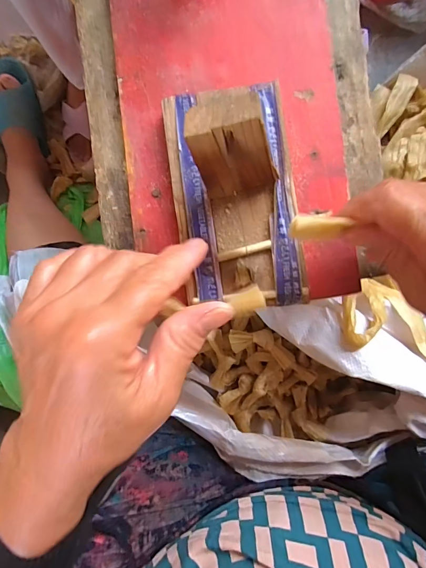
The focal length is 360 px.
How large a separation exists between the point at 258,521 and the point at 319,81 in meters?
0.362

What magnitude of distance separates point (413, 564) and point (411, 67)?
0.622 meters

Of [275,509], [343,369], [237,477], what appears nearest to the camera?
[275,509]

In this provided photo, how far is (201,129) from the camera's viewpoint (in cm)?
18.8

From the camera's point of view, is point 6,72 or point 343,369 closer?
point 343,369

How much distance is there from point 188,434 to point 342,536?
17.8 centimetres

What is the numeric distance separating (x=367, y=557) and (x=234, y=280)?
0.787 feet

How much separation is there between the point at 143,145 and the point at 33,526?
256 mm

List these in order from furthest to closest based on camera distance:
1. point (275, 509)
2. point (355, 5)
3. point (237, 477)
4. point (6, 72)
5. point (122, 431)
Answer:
point (6, 72)
point (237, 477)
point (275, 509)
point (355, 5)
point (122, 431)

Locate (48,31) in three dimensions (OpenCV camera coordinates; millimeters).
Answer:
(-211, -324, 456)

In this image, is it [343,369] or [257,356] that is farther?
[257,356]

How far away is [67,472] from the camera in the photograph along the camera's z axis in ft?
0.551

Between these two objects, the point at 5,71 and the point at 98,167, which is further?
the point at 5,71

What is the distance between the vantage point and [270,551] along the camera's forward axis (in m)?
0.276

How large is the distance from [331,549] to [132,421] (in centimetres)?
22.7

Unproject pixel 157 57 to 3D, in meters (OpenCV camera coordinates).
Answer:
(-0.045, -0.182, 0.285)

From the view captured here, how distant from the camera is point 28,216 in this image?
0.597 meters

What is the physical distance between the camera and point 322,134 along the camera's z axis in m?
0.268

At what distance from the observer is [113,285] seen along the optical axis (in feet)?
0.567

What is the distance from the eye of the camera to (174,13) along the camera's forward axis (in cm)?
28.3

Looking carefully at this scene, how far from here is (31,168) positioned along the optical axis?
65.6 cm

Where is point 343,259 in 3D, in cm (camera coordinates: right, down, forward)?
(9.7, -1.8, 26.3)

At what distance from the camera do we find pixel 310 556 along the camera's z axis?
0.898 feet
